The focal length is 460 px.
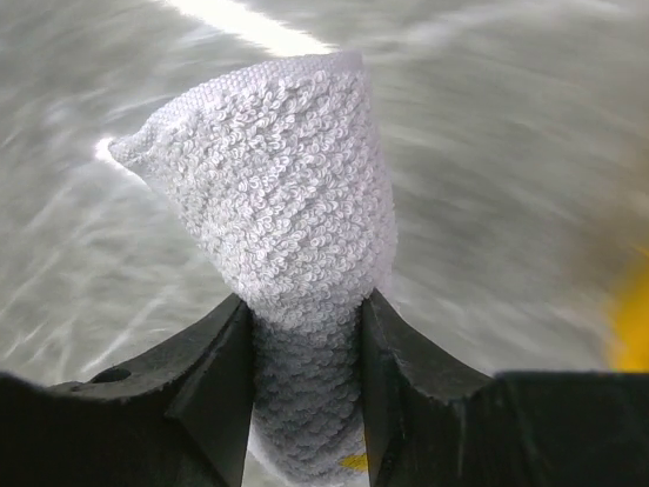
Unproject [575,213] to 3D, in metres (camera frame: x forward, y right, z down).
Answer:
(0.273, 0.150, -0.018)

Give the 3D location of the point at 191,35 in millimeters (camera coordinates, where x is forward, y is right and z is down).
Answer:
(288, -85, -131)

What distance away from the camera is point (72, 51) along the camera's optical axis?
30.5 centimetres

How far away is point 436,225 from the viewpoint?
0.29m

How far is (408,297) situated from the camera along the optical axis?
304 millimetres

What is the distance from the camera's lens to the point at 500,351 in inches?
11.86

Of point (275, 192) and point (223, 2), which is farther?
point (223, 2)

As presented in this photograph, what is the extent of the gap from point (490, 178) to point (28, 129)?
12.51 inches

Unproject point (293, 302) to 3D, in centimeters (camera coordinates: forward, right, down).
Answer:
(12.0, -0.8, 1.5)

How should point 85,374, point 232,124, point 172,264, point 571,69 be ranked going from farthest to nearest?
point 85,374 → point 172,264 → point 571,69 → point 232,124

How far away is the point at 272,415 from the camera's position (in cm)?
13.4

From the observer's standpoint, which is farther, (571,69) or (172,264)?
(172,264)

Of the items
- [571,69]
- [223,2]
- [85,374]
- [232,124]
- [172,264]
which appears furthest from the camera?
[85,374]

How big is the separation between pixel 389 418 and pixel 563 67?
25.4 centimetres

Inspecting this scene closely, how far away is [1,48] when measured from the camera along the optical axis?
314 mm

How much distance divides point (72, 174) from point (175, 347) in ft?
0.94

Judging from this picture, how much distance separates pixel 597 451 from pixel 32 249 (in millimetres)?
399

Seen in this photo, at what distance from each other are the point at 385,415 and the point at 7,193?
1.200 feet

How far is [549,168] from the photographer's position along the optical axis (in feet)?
0.88

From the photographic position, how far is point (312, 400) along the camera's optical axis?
13.1cm

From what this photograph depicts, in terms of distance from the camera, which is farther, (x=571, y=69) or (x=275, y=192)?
(x=571, y=69)

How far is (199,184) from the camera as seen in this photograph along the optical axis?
11.1 centimetres

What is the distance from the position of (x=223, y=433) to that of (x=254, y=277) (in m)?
0.04
